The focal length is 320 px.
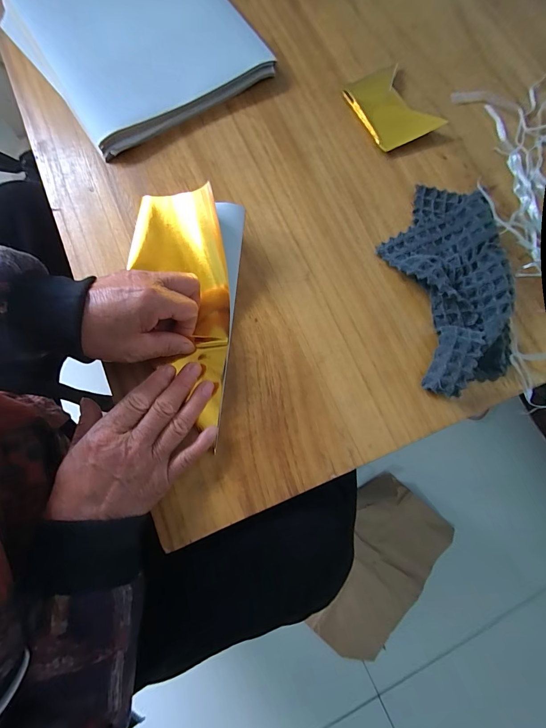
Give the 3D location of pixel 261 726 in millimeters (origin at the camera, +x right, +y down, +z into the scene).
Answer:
(-23, 720, 645)

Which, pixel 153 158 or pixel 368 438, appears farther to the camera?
pixel 153 158

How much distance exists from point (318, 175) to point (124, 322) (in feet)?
0.843

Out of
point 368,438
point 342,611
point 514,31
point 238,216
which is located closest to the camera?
point 368,438

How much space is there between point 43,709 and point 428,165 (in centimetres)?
53.4

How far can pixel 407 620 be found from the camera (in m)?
0.682

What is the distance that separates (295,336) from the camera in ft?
1.019

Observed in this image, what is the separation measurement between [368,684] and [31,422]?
0.804m

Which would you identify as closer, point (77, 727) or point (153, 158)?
point (77, 727)

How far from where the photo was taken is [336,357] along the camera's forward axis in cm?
30.6

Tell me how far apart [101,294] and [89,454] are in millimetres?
119

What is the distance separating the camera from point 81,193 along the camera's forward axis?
1.108ft

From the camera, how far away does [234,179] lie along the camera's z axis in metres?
0.339

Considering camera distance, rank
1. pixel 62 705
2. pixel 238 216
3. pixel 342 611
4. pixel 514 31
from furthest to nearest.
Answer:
pixel 342 611 → pixel 514 31 → pixel 238 216 → pixel 62 705

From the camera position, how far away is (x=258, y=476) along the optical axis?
0.284 m

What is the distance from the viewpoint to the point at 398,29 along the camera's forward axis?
0.387 metres

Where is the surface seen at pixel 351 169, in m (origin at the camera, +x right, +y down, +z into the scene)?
(0.085, -0.211, 0.352)

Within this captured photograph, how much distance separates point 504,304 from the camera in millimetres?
292

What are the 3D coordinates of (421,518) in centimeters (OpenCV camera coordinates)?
(31.7, 32.9, 69.1)

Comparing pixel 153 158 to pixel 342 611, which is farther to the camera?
pixel 342 611

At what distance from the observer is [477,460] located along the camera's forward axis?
2.364ft

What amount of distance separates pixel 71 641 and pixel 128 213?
0.353 m

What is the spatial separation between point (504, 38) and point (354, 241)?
1.074ft
